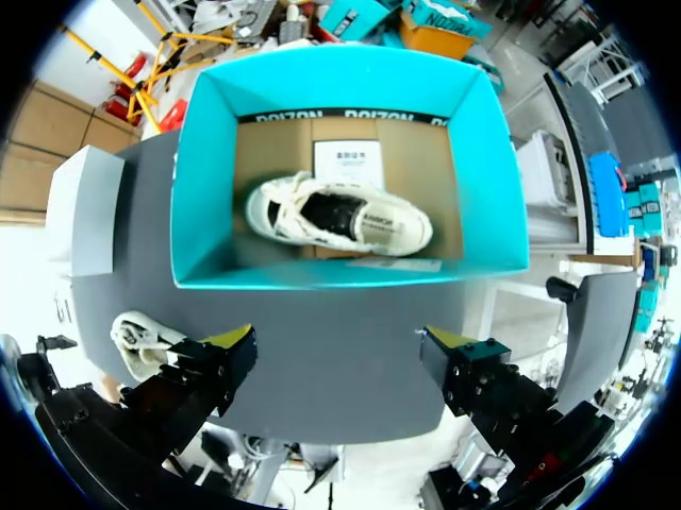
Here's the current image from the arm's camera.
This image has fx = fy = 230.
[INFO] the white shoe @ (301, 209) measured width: 7.9 centimeters.
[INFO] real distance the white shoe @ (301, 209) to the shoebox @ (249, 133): 20.0 centimeters.
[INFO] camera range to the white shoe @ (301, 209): 27.9 centimeters.
